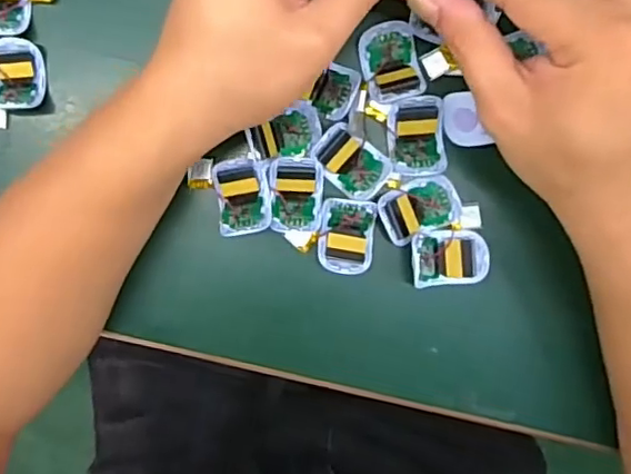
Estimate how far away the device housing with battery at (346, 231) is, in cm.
35.1
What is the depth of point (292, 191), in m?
0.349
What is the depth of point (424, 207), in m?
0.343
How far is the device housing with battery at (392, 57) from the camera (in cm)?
34.6
